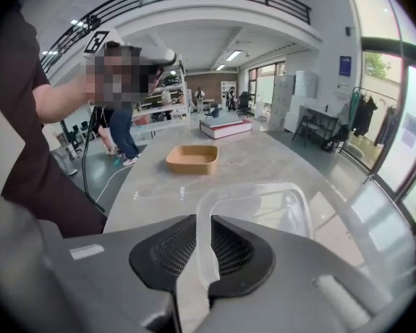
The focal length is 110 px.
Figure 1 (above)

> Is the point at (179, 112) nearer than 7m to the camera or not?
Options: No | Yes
Yes
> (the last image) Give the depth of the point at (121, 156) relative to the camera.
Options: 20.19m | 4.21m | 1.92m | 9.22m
1.92m
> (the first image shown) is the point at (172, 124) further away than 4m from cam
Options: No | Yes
No
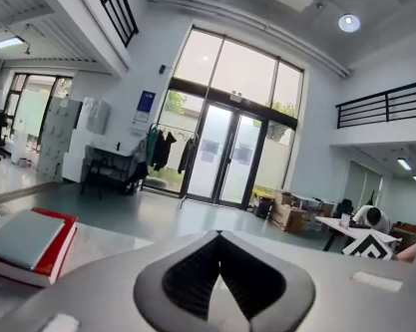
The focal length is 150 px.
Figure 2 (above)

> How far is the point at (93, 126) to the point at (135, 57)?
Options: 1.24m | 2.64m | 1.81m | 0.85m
1.81m
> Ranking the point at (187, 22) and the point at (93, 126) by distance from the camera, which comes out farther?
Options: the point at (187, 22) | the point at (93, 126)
the point at (187, 22)
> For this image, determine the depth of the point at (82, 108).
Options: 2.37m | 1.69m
2.37m
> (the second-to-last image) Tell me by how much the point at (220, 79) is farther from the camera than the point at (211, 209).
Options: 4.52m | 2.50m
4.52m
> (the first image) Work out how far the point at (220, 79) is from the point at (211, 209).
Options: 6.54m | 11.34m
6.54m
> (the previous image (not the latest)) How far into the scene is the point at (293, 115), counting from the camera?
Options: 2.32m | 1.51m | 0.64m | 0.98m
2.32m
